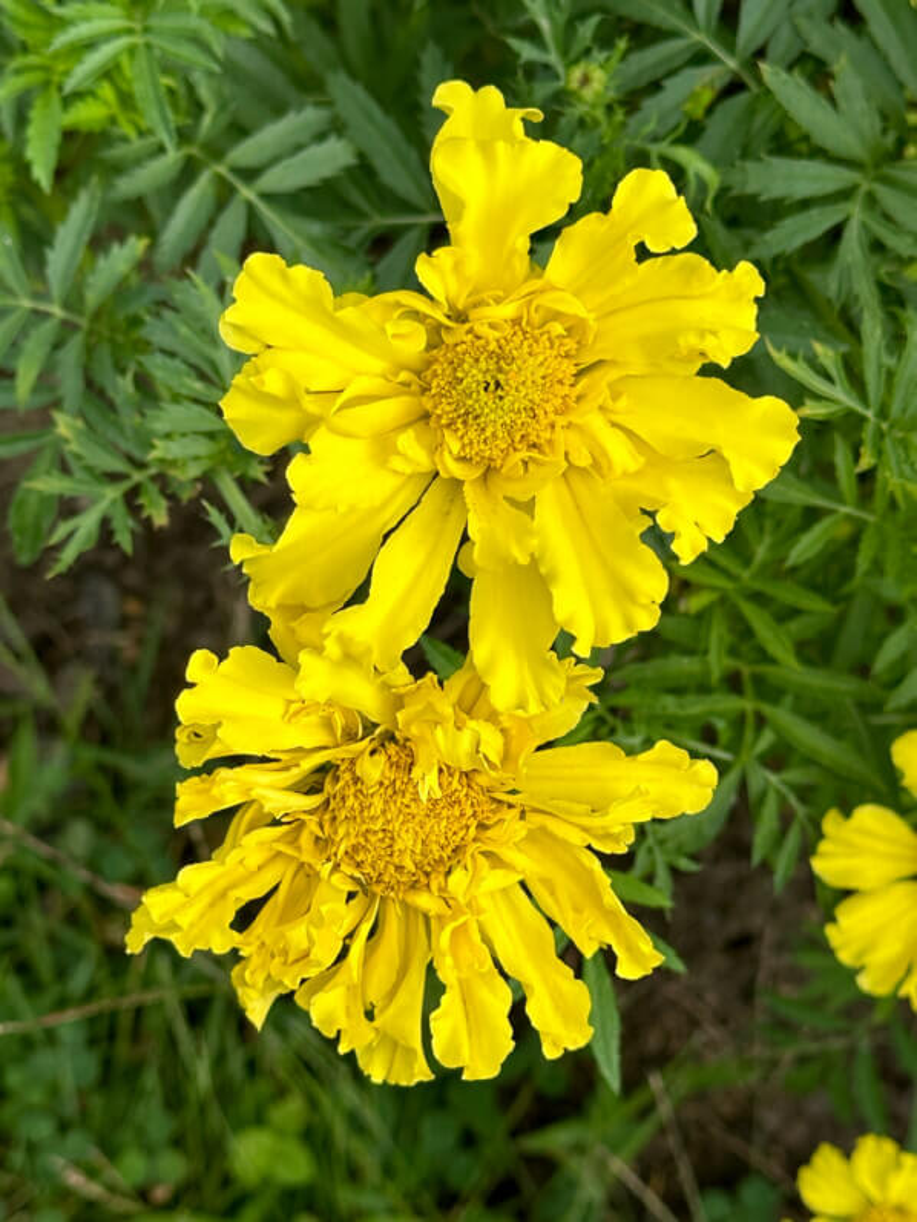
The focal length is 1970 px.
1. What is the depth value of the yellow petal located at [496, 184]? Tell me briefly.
195 millimeters or so.
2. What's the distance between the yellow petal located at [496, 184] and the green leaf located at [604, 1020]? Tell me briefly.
They're about 96 millimeters apart.
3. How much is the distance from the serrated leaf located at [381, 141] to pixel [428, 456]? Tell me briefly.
Somewhere around 67 millimeters.
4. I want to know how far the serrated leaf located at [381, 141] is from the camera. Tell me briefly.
Looks like 253 millimeters.
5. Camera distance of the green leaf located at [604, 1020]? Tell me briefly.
Maybe 227 millimeters.
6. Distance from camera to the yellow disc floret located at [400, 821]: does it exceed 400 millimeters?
no
